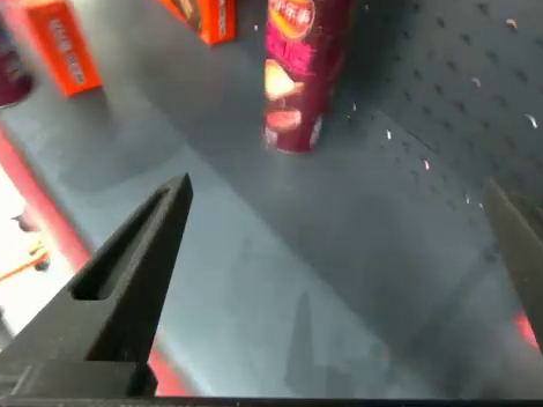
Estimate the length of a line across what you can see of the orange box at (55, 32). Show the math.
Real size ≈ 4.7 cm
Edges: (33, 45), (76, 20)
Apparent size = √((76 - 33)² + (45 - 20)²) = 50 px
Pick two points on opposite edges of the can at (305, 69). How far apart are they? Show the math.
Real size ≈ 6.8 cm
Edges: (265, 67), (337, 72)
Apparent size = √((337 - 265)² + (72 - 67)²) = 72 px
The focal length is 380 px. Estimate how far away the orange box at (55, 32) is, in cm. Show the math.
Depth = focal length · real size / apparent size = 380 · 4.7 / 50 = 35.7 cm
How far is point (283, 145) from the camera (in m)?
0.405
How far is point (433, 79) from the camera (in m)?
0.342
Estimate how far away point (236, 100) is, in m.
0.453
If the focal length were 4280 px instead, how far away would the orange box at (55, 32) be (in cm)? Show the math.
Depth = focal length · real size / apparent size = 4280 · 4.7 / 50 = 402.3 cm
